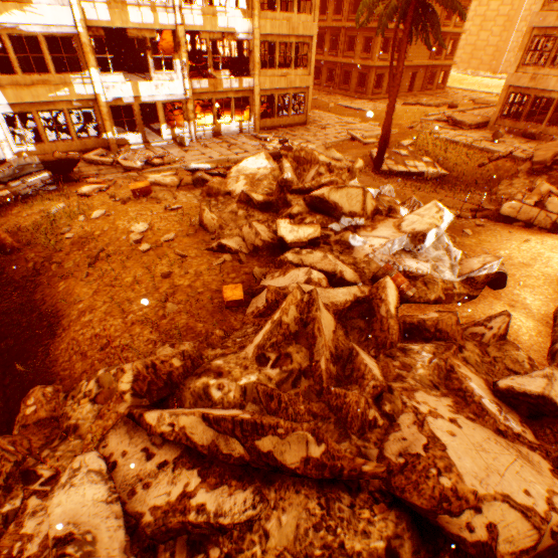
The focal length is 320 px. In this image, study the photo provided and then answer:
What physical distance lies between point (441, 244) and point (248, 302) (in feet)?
17.6

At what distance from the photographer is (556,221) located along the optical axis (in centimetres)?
1114

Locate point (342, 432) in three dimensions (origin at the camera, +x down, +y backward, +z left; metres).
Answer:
(1.79, -3.64, -0.74)

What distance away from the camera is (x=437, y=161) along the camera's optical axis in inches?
746

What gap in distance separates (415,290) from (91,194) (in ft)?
38.9

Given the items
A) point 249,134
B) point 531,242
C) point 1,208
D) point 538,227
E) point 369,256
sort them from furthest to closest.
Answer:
point 249,134 → point 1,208 → point 538,227 → point 531,242 → point 369,256

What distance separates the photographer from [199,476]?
340 centimetres

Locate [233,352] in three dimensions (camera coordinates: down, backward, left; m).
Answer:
(1.20, -5.16, 0.73)

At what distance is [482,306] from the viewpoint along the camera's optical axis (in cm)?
780

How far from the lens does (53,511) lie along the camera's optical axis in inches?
102

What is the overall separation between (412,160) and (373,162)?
2.27 m

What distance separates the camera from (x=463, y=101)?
1534 inches

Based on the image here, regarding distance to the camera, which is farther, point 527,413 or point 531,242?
point 531,242

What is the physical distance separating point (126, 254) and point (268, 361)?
5.99 m

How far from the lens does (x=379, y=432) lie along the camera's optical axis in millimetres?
3646

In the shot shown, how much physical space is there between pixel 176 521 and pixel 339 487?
168cm

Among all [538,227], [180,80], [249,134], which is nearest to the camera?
[538,227]

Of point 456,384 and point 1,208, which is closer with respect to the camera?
point 456,384

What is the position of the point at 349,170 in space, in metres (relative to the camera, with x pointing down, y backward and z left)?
(-4.42, -13.48, -2.90)

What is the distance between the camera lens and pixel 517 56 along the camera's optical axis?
21.4 metres

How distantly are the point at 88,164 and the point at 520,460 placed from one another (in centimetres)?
2039

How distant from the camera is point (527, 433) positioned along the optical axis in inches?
161

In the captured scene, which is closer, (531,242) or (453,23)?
(531,242)
